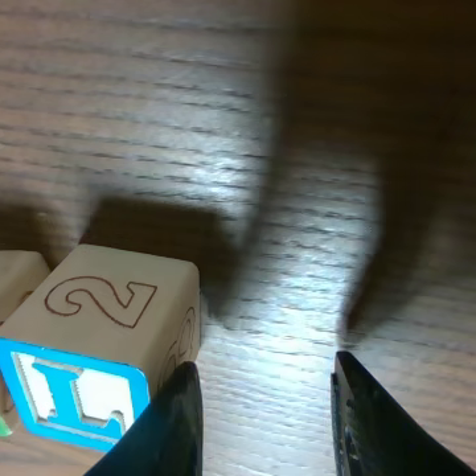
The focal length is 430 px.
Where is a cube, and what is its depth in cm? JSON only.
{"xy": [93, 343], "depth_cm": 7.8}
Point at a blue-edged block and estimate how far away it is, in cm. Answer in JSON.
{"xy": [81, 397], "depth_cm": 8.2}
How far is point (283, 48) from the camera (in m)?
0.069
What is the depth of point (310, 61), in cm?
6.9
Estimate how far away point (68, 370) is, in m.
0.079
